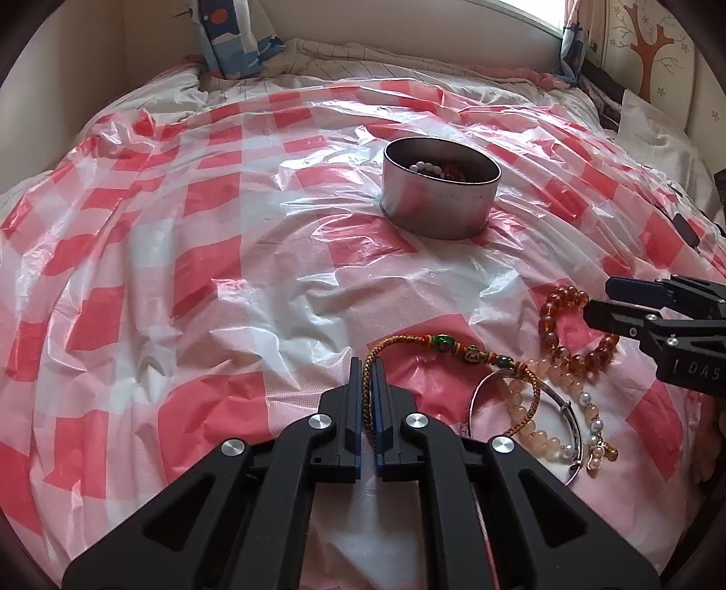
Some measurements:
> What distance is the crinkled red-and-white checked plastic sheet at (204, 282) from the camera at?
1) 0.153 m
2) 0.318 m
1
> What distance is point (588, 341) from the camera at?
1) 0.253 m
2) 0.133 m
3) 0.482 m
2
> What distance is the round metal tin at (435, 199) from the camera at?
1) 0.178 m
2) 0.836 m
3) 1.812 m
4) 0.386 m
1
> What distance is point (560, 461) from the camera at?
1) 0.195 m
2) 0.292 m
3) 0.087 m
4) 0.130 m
3
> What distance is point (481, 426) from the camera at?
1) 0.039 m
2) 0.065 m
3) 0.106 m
3
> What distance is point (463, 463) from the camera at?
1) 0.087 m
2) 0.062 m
2
